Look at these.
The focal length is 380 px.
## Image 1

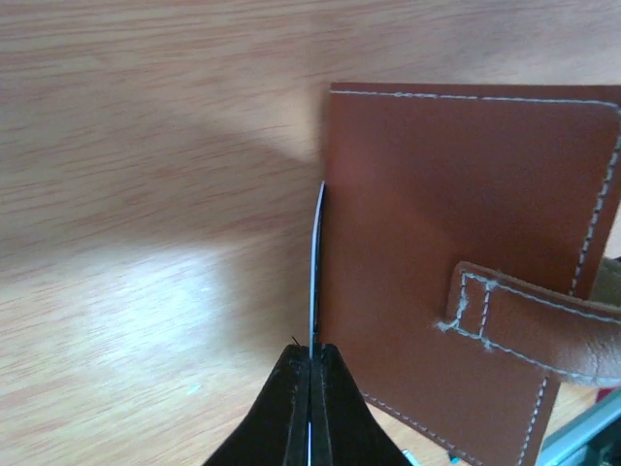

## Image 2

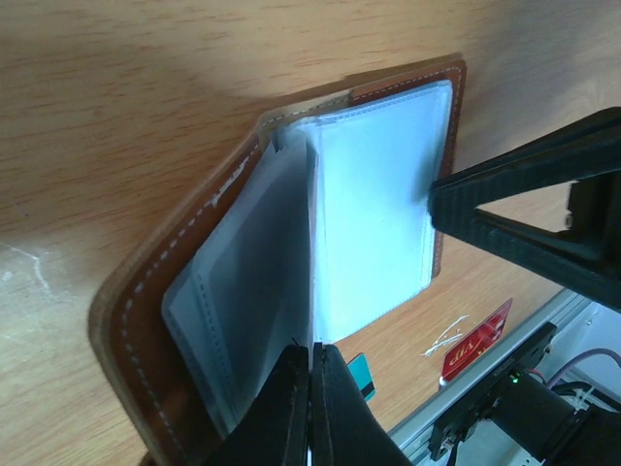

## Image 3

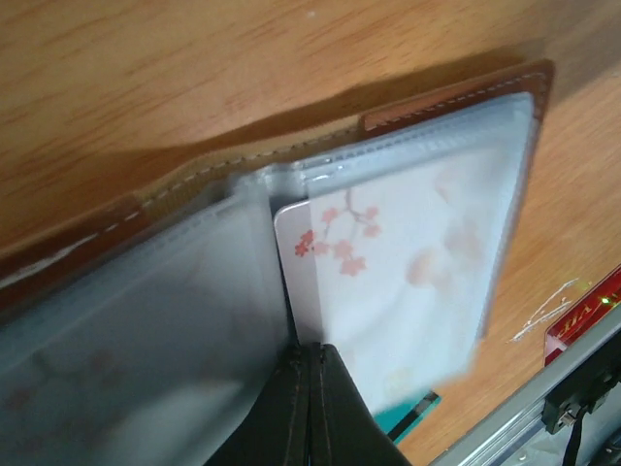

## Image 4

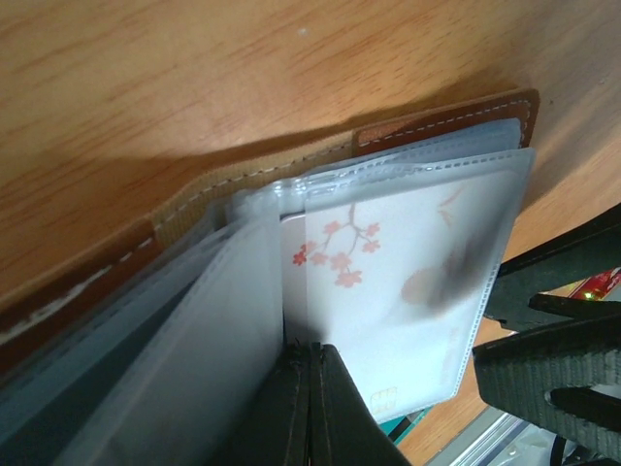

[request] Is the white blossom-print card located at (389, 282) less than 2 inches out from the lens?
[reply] nope
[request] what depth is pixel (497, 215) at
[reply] That's 3.5 inches.
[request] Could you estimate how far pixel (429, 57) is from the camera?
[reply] About 3.0 inches.
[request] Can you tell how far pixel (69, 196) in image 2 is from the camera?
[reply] 3.4 inches, roughly.
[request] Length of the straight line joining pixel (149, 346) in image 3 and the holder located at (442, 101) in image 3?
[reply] Around 3.0 inches, point to point.
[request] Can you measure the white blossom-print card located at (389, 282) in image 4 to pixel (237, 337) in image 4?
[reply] Best guess: 1.5 inches.
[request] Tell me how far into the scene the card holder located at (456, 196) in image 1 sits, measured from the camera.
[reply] 3.6 inches.
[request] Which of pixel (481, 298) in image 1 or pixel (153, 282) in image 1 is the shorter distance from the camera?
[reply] Pixel (481, 298) in image 1 is the nearer one.
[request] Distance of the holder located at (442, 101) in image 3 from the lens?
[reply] It's about 3.3 inches away.
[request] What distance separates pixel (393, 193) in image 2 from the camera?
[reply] Close to 5.4 inches.
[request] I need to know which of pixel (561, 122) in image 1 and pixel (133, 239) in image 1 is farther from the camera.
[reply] My answer is pixel (133, 239) in image 1.
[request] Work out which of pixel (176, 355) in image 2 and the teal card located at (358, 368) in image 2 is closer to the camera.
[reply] Pixel (176, 355) in image 2 is closest.
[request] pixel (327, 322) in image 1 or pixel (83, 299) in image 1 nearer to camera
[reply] Going with pixel (83, 299) in image 1.
